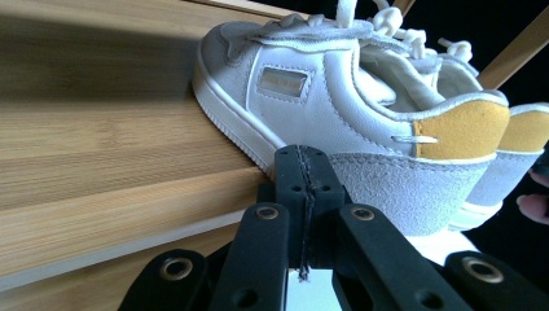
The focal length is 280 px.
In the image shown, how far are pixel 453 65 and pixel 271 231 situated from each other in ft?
0.556

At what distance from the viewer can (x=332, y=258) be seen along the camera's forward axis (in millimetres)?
82

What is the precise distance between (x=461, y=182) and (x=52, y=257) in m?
0.137

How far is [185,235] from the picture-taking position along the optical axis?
10.5 cm

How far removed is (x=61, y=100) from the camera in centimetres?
12.2

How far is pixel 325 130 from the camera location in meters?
0.107

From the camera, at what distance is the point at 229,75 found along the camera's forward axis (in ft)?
0.410

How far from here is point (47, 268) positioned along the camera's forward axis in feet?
0.268

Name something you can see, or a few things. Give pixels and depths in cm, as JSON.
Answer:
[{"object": "sneakers", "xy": [363, 122], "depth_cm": 9.8}]

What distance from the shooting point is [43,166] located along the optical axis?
9.8 cm

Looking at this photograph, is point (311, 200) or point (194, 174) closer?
point (311, 200)

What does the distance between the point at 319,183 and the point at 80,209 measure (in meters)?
0.078

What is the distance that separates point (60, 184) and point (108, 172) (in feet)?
0.050

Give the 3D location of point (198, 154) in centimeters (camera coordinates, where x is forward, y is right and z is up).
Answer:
(13.0, -3.4, 0.0)

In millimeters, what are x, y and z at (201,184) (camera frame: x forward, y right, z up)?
(117, -30, -12)

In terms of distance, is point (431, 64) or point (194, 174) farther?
point (431, 64)

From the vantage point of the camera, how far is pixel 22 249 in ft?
0.259

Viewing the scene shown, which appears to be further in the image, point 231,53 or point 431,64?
point 431,64
